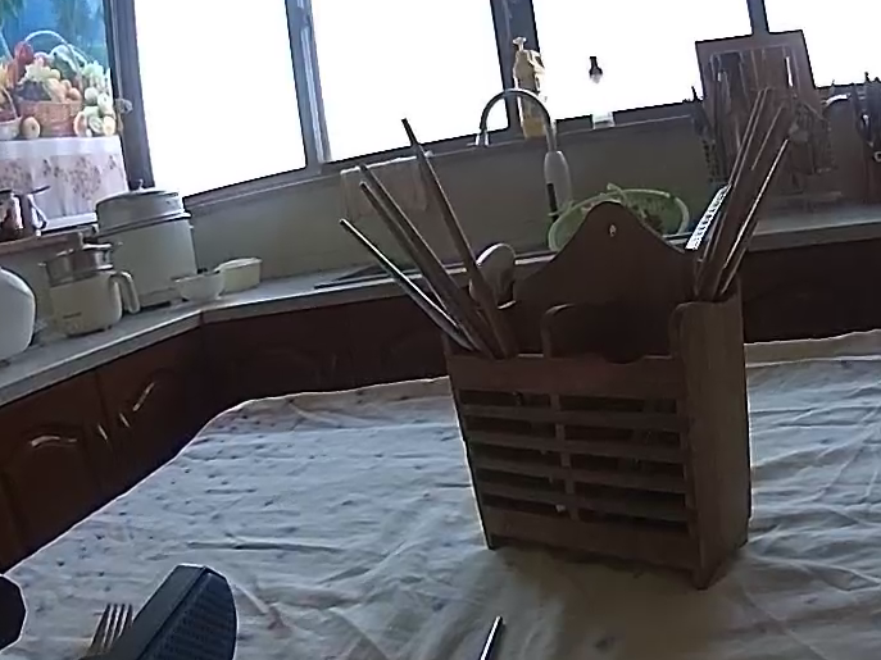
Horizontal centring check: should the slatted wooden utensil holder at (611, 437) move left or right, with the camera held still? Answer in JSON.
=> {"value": "left"}
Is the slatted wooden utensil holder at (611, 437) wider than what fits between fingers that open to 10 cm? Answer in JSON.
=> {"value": true}
